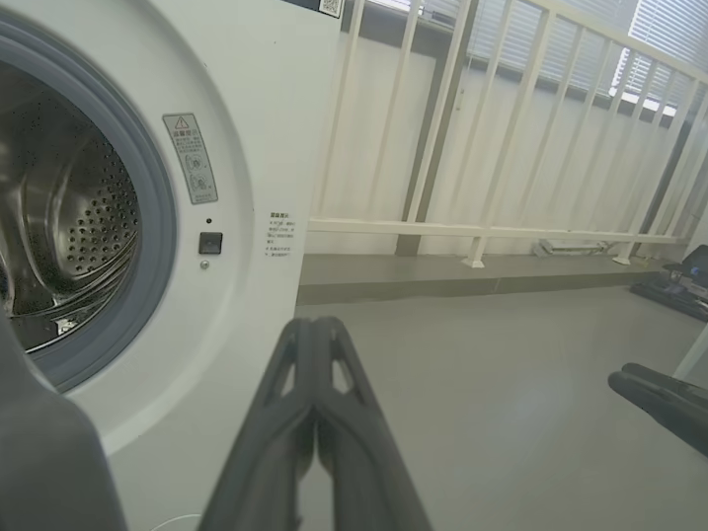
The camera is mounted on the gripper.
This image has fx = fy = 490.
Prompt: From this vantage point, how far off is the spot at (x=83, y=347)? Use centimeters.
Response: 44.1 cm

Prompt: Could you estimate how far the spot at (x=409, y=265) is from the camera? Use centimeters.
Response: 175.6 cm

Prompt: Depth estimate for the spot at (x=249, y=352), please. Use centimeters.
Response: 50.1 cm

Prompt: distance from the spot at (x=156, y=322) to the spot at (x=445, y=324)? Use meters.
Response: 1.167 m

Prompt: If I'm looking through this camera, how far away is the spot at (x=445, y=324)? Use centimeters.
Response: 151.8 cm

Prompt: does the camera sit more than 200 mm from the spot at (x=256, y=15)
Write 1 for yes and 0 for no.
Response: 1

